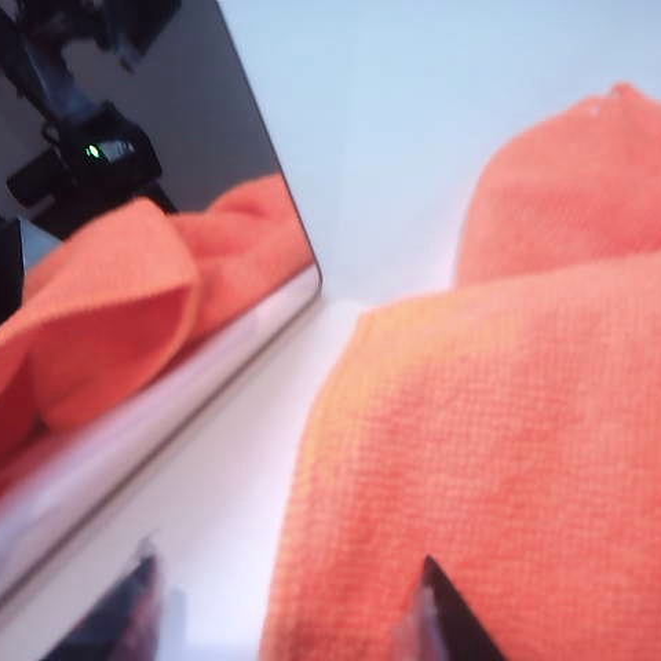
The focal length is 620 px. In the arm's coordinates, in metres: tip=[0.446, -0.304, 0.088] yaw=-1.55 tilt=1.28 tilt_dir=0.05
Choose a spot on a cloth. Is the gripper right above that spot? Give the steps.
Cloth: pixel (557, 412)
Where the gripper would land: (286, 582)
Error right in the image: about 0.046 m
Error up in the image: about 0.028 m
Image right, in the arm's axes = (cos(yaw), sin(yaw)) = (cos(-1.55), sin(-1.55)) = (0.021, -1.000)
Image up, in the arm's axes = (-sin(yaw), cos(yaw)) = (1.000, 0.021)
Move = error right * image right + error up * image up = 0.046 * (0.021, -1.000) + 0.028 * (1.000, 0.021) = (0.029, -0.045) m
Target = tip + move = (0.446, -0.304) + (0.029, -0.045) = (0.475, -0.349) m
Length of the move = sqrt(0.029^2 + (-0.045)^2) = 0.054 m
Lined up (within 0.02 m)? 0.054 >= 0.02, so no
